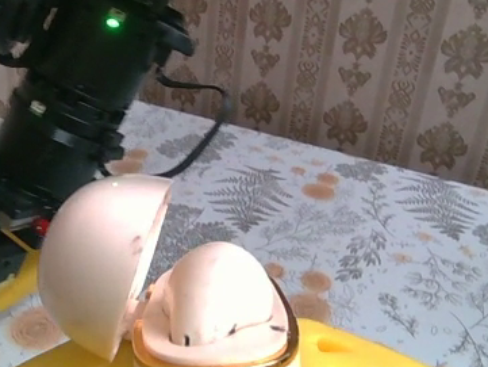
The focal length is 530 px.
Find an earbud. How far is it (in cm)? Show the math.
Pixel: (221, 290)
Edges: (165, 310), (264, 272)
Apparent size = √((264 − 165)² + (310 − 272)²) = 106 px
Actual size ≈ 1.4 cm
Distance from the camera = focal length × actual size ÷ apparent size = 530 × 1.4 ÷ 106 = 7.0 cm
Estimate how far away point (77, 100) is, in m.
0.257
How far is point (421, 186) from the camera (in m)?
0.676
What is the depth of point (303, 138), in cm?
84.5
